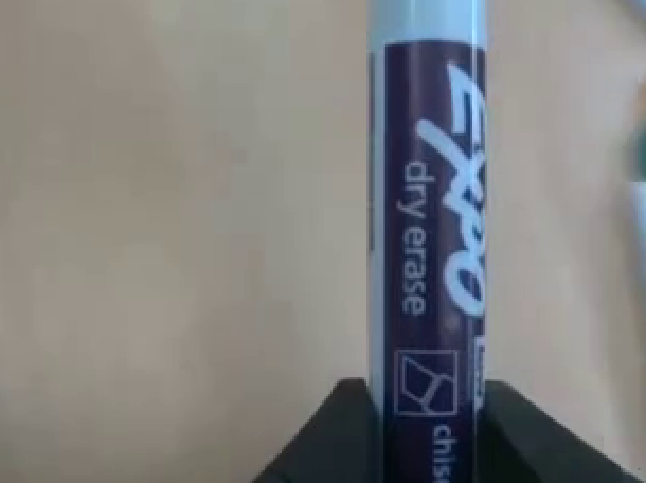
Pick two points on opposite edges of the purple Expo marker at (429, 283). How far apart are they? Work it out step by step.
Actual span: about 1.6 cm
Endpoints: (371, 283), (486, 283)
Apparent span = 486 - 371 = 115 px
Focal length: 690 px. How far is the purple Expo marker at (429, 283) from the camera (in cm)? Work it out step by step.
Depth = focal length * actual span / apparent span = 690 * 1.6 / 115 = 9.6 cm
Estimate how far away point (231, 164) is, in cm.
13.3
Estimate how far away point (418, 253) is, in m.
0.094
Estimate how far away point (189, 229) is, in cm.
12.6
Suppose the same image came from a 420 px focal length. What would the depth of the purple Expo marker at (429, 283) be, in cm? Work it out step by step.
Depth = focal length * actual span / apparent span = 420 * 1.6 / 115 = 5.8 cm
